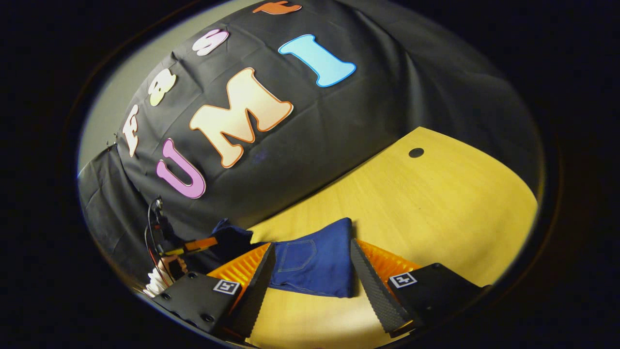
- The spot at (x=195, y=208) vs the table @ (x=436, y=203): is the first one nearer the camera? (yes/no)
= no
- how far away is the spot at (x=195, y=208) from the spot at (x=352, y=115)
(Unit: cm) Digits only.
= 87.0
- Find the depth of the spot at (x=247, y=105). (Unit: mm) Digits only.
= 461
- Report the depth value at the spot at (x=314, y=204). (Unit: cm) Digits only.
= 61.1
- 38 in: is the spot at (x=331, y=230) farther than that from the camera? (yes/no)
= no
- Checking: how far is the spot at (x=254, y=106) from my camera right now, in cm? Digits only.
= 46.4
